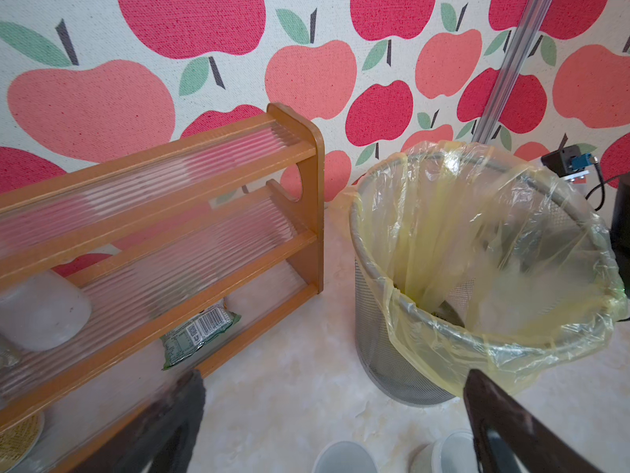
[request] Pick the farther one: the spot at pixel (598,136) or the spot at pixel (135,66). Answer in JSON.
[reply] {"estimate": "spot at pixel (598,136)"}
[request] farther from camera: the spot at pixel (381,158) than the spot at pixel (604,294)? Answer in JSON.
[reply] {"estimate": true}
[request] Guess how far the spot at pixel (27,405) is from the lens. (in millimetres) A rough figure will do. Answer in JSON.
[reply] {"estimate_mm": 263}
[request] checking depth order, the spot at pixel (359,67) or the spot at pixel (392,391) nearer the camera? Answer in JSON.
[reply] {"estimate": "spot at pixel (392,391)"}
